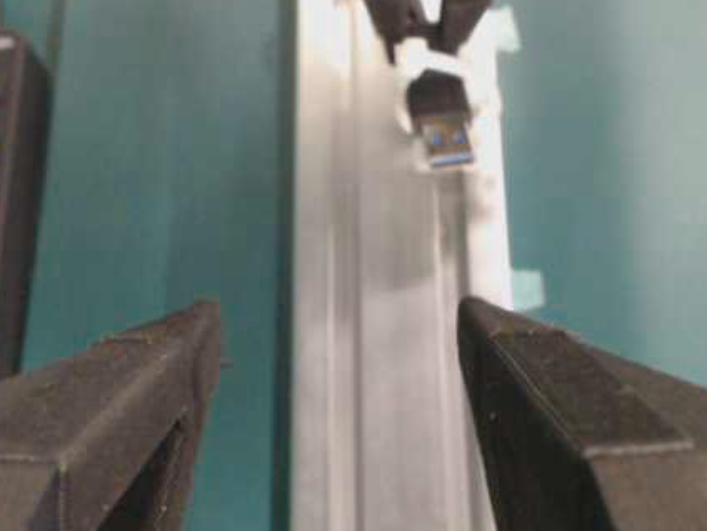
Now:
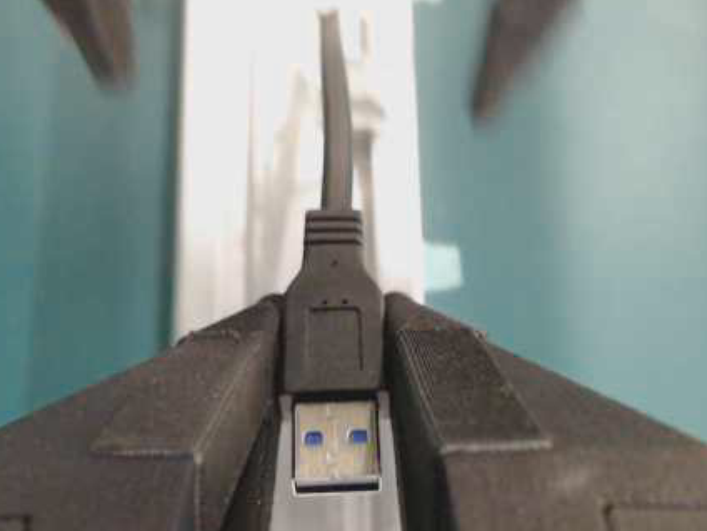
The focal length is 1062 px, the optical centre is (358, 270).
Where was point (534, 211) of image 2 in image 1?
[610, 238]
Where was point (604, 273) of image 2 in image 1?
[676, 292]
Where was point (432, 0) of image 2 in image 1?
[512, 49]
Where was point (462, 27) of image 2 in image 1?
[540, 74]
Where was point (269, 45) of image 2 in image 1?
[368, 97]
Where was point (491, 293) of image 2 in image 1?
[573, 313]
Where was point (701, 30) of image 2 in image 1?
out of view
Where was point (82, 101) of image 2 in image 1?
[203, 150]
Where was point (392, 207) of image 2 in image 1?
[482, 238]
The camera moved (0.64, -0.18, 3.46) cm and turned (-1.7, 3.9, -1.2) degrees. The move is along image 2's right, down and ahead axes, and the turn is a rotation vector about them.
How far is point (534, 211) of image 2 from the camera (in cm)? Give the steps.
Same point in image 1: (610, 238)
Lens distortion: small
With the camera's turn undone = (610, 238) rotated by (1.7, -3.9, 1.2) degrees = (536, 212)
Parallax in x = 536 - 534 = 2 px, too small to triangulate
Depth by eye: about 29.0 cm
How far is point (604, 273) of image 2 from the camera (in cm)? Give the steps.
Same point in image 1: (676, 292)
Lens distortion: small
With the camera's turn undone = (676, 292) rotated by (1.7, -3.9, 1.2) degrees = (598, 266)
Parallax in y = 266 - 273 = -7 px, too small to triangulate
Depth by eye: about 28.3 cm
